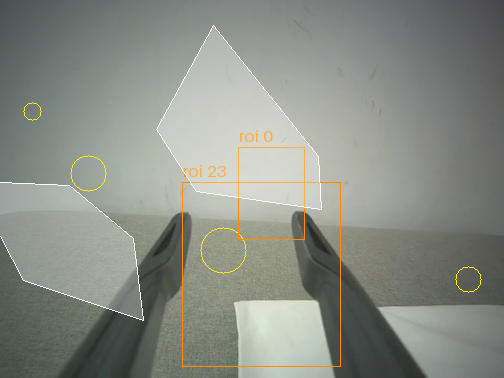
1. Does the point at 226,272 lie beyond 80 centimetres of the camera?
No.
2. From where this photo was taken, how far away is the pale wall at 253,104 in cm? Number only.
48.7
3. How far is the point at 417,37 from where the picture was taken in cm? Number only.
44.8
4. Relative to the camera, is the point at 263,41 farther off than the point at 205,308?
Yes.
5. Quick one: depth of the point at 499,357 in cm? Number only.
23.1
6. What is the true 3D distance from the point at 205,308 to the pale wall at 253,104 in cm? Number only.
36.2
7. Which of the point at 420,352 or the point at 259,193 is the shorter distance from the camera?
point at 420,352
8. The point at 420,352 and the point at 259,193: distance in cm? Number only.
39.0
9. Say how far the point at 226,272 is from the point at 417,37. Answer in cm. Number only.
51.1
